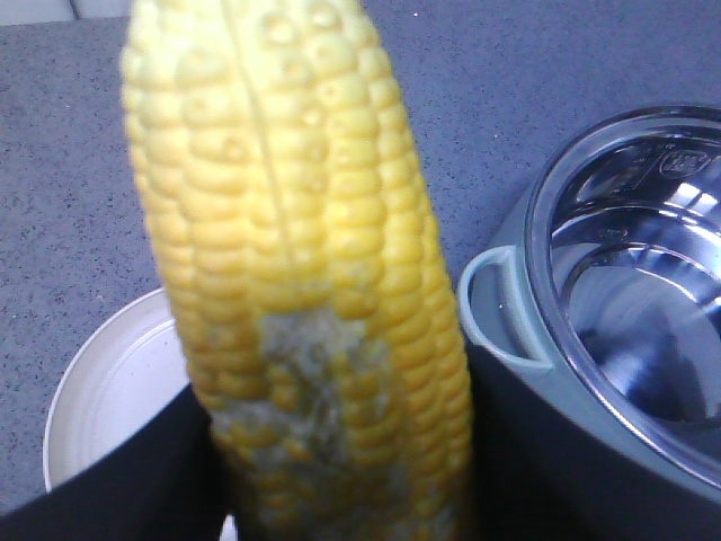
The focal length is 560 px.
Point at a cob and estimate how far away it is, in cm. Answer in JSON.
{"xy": [291, 224], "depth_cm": 7.6}
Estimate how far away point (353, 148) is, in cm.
7.8
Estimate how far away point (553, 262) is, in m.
0.40
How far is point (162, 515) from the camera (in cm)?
6.9
